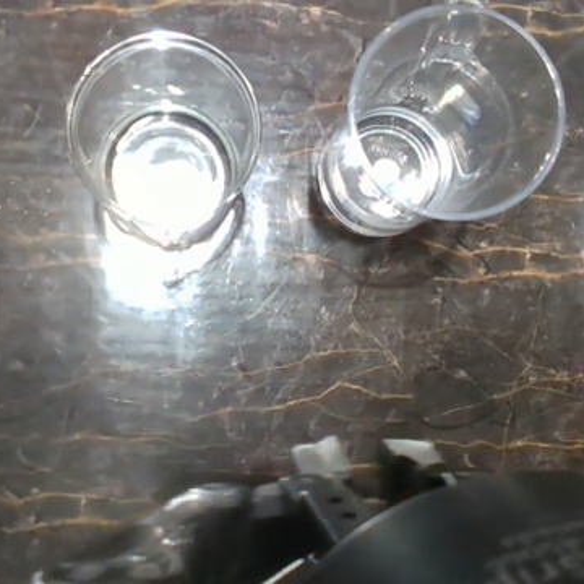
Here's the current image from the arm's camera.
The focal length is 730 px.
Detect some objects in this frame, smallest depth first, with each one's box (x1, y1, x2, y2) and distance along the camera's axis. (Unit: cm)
- clear drinking glass: [316, 5, 566, 237], 37.1 cm
- clear drinking glass: [67, 31, 261, 250], 42.7 cm

